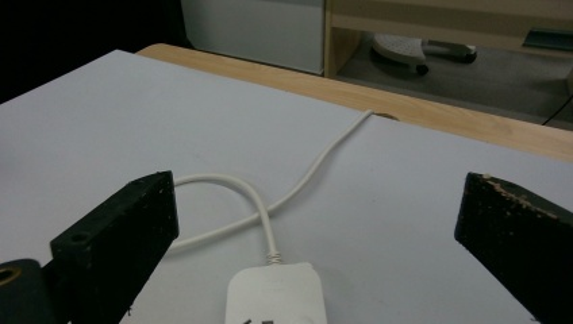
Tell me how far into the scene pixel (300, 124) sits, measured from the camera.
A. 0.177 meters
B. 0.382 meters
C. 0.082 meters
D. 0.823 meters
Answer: B
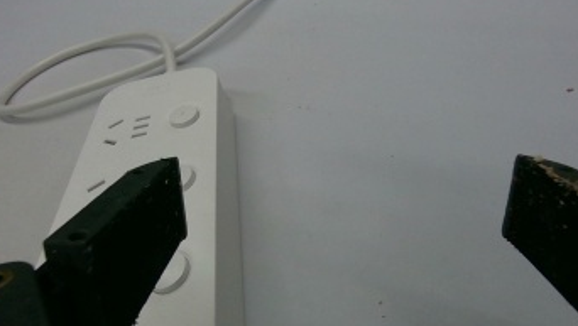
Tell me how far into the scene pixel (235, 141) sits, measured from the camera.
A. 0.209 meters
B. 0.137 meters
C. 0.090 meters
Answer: A
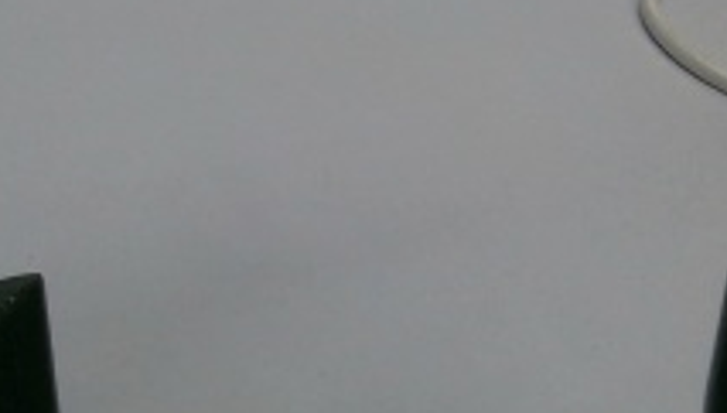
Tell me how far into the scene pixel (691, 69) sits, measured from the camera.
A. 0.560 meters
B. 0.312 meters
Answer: B
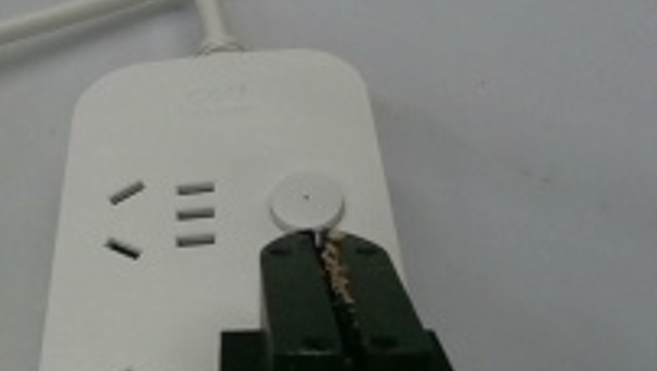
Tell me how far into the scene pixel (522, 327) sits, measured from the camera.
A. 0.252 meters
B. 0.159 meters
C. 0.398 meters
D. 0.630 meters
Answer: B
